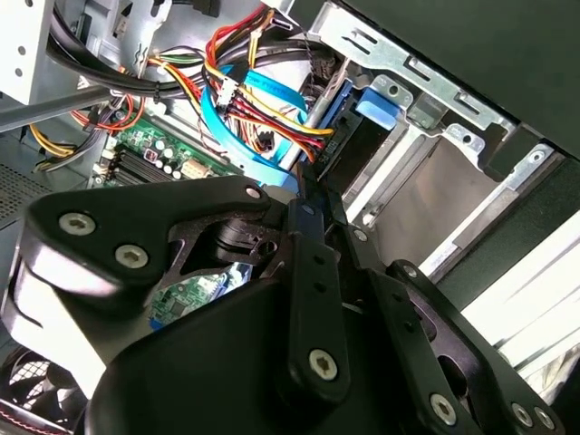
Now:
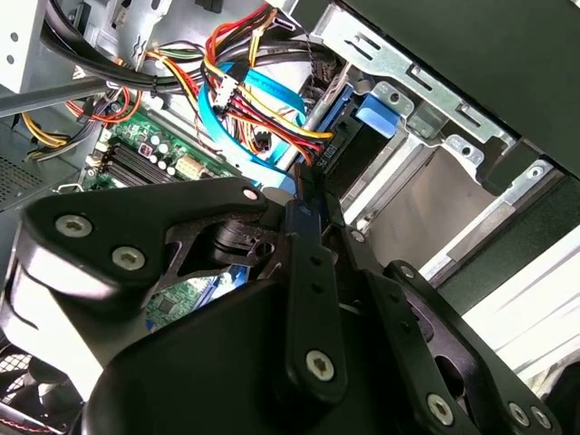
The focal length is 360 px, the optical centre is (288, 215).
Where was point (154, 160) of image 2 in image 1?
[160, 165]
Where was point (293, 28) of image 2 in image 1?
[290, 28]
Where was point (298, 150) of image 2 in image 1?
[301, 148]
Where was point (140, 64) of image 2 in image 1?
[142, 71]
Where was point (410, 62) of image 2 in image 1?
[407, 54]
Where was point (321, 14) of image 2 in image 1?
[317, 11]
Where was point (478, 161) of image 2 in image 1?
[480, 149]
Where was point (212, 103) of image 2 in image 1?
[214, 105]
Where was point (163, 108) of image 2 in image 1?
[166, 113]
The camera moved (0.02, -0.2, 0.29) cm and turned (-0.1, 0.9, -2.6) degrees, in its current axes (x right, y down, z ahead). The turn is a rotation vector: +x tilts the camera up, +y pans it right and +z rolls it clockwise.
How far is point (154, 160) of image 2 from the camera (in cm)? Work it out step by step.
Same point in image 1: (160, 165)
Lens distortion: small
With the camera's turn undone = (160, 165) rotated by (0.1, -0.9, 2.6) degrees = (156, 158)
Disparity in x = 156 - 154 = 2 px, too small to triangulate
Depth by eye ≈ 31.2 cm
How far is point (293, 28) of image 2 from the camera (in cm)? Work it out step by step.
Same point in image 1: (290, 28)
Lens distortion: small
With the camera's turn undone = (290, 28) rotated by (0.1, -0.9, 2.6) degrees = (293, 27)
Disparity in y = 27 - 28 = -1 px, too small to triangulate
Depth by eye ≈ 20.5 cm
